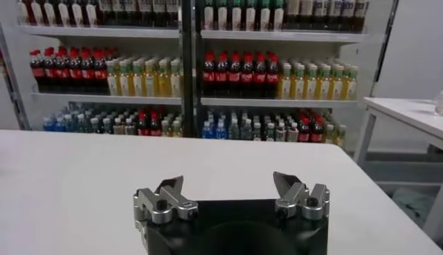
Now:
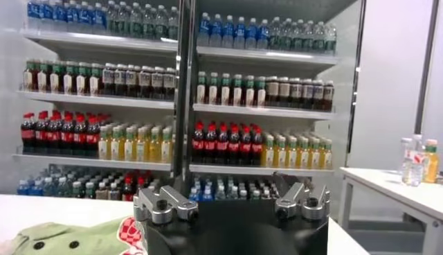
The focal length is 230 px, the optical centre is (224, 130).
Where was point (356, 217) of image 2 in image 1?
[376, 149]
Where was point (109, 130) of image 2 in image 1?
[115, 65]
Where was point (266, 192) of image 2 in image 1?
[281, 124]
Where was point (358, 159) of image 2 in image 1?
[386, 86]
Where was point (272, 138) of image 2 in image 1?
[289, 66]
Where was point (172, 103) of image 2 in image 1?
[177, 31]
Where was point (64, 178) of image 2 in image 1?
[82, 115]
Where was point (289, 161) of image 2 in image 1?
[307, 92]
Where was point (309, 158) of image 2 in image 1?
[329, 88]
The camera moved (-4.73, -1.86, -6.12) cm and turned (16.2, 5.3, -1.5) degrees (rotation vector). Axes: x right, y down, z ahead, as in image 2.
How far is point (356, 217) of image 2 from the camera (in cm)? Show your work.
Same point in image 1: (376, 149)
Lens distortion: small
With the camera's turn undone = (376, 149) rotated by (-16.2, -5.3, 1.5) degrees = (354, 219)
Shift in x = 354 − 356 = -2 px, too small to triangulate
Depth by eye ≈ 207.1 cm
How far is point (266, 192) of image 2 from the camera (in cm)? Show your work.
Same point in image 1: (281, 124)
Lens distortion: small
With the camera's turn undone = (281, 124) rotated by (-16.2, -5.3, 1.5) degrees = (260, 191)
Shift in x = 260 − 266 = -6 px, too small to triangulate
Depth by eye ≈ 136.4 cm
